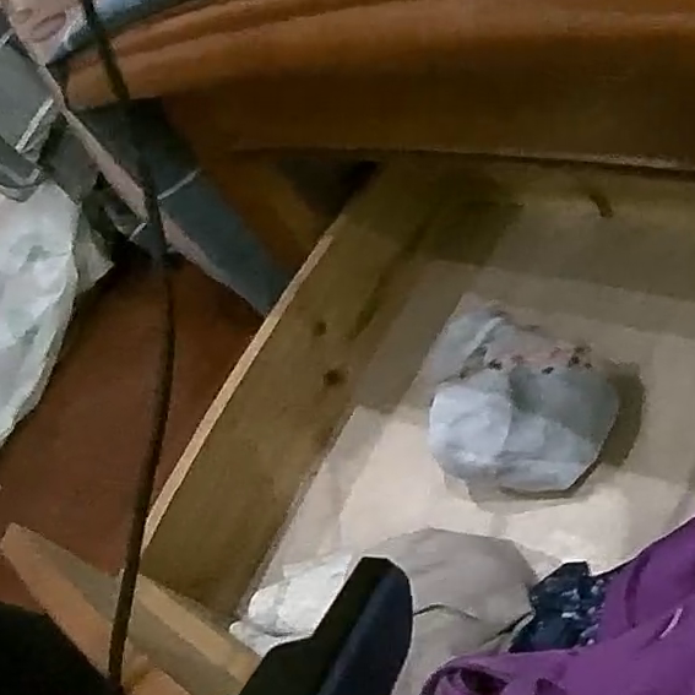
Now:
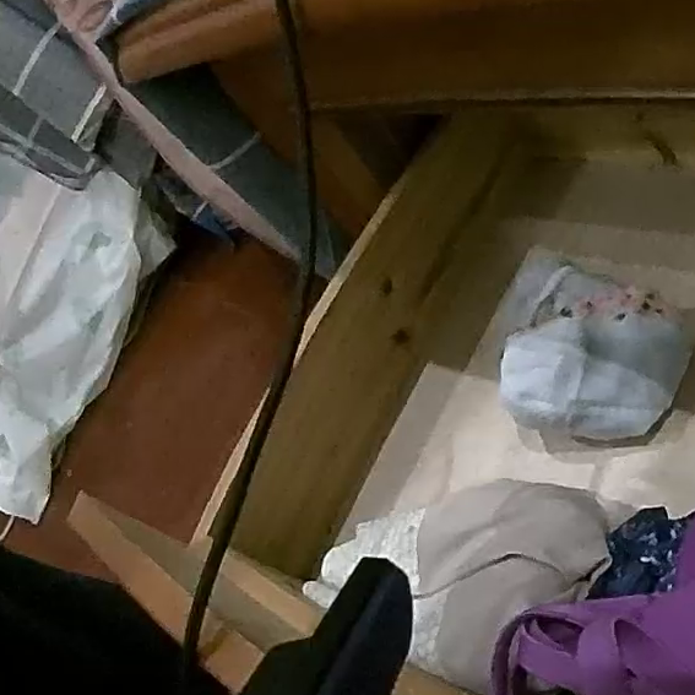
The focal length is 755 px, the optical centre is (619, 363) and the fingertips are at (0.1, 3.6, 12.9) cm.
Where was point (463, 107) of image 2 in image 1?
[405, 156]
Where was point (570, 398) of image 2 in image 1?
[497, 449]
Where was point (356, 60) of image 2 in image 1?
[301, 104]
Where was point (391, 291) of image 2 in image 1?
[324, 331]
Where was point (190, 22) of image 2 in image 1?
[141, 54]
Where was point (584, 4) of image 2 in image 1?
[528, 67]
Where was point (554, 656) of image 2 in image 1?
out of view
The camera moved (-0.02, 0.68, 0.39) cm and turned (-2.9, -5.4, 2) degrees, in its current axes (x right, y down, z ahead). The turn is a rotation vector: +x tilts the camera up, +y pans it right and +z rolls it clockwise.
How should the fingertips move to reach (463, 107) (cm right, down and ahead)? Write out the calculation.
Match in image 1: (405, 156)
Lens distortion: too large to triangulate
Depth ~ 25.6 cm
Right of the camera ~ -5.6 cm
Down from the camera ~ -9.2 cm
Offset = (right, down, depth) - fingertips = (-5.6, -9.2, 25.6) - (0.1, 3.6, 12.9) = (-5.7, -12.8, 12.7) cm
Would closing now pinch that exact spot? no
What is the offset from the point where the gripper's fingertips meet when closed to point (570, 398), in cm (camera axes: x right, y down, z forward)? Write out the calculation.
Match in image 1: (497, 449)
Lens distortion: too large to triangulate
Depth ~ 29.4 cm
Right of the camera = (x - centre x) * depth / focal length = (570 - 619) * 29.4 / 755 = -1.9 cm
Down from the camera = (y - centre y) * depth / focal length = (398 - 363) * 29.4 / 755 = 1.4 cm
Offset = (right, down, depth) - fingertips = (-1.9, 1.4, 29.4) - (0.1, 3.6, 12.9) = (-2.0, -2.2, 16.5) cm
Would closing now pinch that exact spot? no
